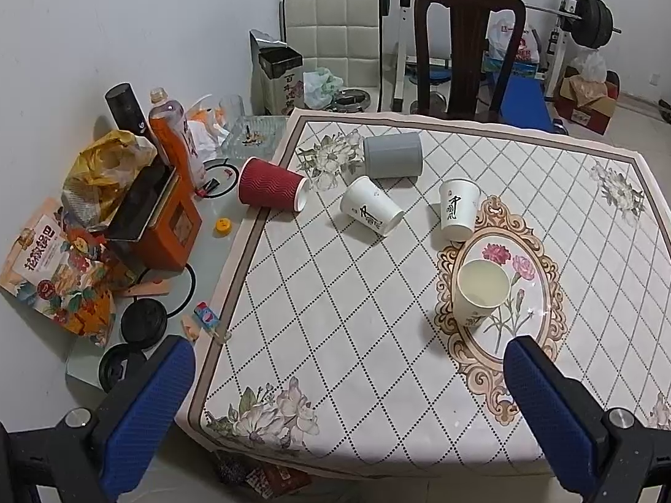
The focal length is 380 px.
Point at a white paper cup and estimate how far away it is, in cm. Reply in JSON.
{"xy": [362, 201], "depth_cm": 60.0}
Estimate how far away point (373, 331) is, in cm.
52.0
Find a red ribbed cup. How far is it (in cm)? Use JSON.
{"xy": [267, 184], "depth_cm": 62.5}
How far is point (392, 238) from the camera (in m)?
0.623
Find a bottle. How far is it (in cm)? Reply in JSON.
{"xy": [168, 123], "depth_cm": 58.9}
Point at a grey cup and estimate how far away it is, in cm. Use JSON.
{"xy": [390, 156], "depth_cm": 66.0}
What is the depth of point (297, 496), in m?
0.599
